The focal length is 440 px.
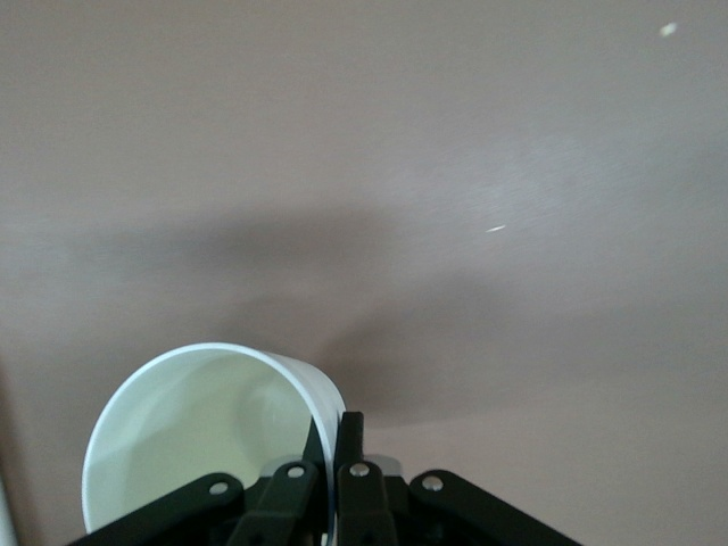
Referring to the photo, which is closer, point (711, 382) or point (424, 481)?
point (424, 481)

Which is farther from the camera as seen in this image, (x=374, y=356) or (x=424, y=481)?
(x=374, y=356)

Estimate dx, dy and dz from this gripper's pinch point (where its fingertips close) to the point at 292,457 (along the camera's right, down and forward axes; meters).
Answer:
(-0.025, 0.028, 0.046)

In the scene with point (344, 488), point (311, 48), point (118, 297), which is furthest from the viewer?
point (118, 297)

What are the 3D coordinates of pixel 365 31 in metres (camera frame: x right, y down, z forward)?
(-0.001, -0.125, 0.224)

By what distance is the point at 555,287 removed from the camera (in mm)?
235

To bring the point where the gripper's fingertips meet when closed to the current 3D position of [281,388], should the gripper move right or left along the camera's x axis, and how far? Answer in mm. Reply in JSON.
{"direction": "left", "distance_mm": 29}

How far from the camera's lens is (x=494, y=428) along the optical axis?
245 millimetres

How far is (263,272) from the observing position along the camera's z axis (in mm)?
243

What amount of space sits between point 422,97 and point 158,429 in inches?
7.64

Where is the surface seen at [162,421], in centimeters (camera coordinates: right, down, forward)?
(-7.6, 5.4, 16.2)

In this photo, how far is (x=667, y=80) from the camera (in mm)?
219

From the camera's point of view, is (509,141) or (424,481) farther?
(509,141)

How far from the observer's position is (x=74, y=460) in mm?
262

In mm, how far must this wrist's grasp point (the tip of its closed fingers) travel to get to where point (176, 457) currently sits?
63

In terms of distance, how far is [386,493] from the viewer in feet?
0.350

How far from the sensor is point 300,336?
9.67 inches

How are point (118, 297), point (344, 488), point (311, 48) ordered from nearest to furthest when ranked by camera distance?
1. point (344, 488)
2. point (311, 48)
3. point (118, 297)

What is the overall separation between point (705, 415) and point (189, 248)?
0.298 m

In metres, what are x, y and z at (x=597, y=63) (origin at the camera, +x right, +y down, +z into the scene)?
(0.117, -0.107, 0.220)

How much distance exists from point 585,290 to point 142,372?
212mm

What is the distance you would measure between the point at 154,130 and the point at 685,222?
28.6 cm

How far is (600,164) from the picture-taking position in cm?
22.6

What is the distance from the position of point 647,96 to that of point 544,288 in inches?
4.32

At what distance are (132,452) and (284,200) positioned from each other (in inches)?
5.46

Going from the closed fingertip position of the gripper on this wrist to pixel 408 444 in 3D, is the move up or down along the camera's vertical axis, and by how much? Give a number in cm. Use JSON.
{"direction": "down", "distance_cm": 3.6}

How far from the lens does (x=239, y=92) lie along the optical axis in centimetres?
23.2
